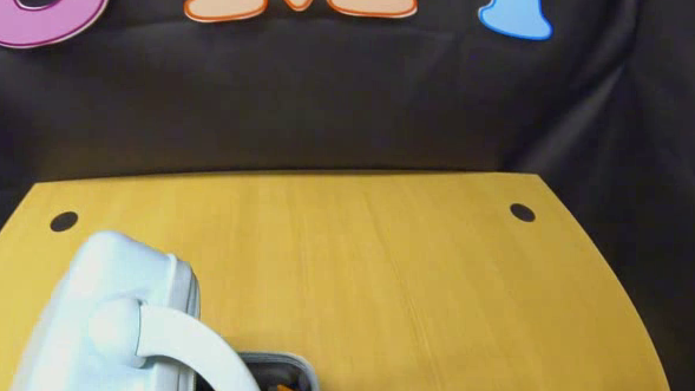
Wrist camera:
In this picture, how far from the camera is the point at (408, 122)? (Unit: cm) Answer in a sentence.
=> Along the camera's viewing axis, the point at (408, 122) is 66.8 centimetres out.
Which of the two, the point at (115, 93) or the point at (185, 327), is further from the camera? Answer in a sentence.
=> Between the point at (115, 93) and the point at (185, 327), the more distant from the lens is the point at (115, 93).
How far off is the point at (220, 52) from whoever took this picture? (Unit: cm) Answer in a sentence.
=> The point at (220, 52) sits 51.0 centimetres from the camera.
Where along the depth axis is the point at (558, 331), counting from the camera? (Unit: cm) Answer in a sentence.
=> Measured from the camera, the point at (558, 331) is 47.4 centimetres away.
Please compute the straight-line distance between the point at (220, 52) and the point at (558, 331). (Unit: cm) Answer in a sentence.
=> The point at (220, 52) and the point at (558, 331) are 68.8 centimetres apart.
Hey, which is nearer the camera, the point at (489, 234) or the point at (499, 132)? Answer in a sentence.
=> Of the point at (489, 234) and the point at (499, 132), the lower depth value goes to the point at (489, 234).
